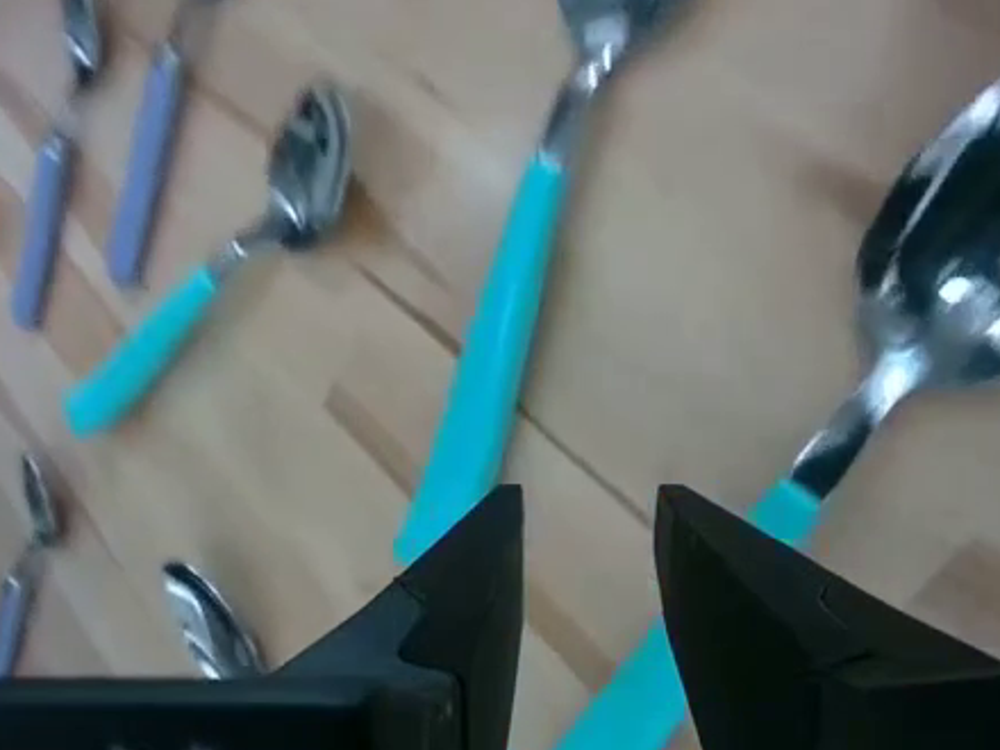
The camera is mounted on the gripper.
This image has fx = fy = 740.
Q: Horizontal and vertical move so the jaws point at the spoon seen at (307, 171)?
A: left: 7.6 centimetres, up: 4.1 centimetres
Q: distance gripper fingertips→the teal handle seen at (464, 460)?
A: approx. 8.1 centimetres
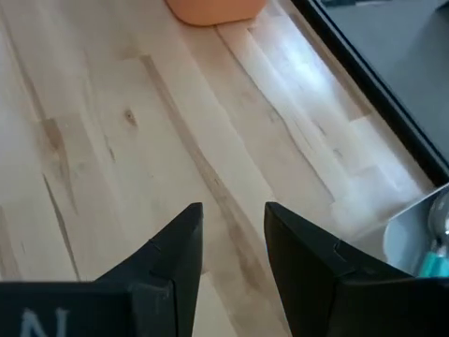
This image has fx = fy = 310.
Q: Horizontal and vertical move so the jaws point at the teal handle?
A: right: 18.6 centimetres, down: 11.6 centimetres
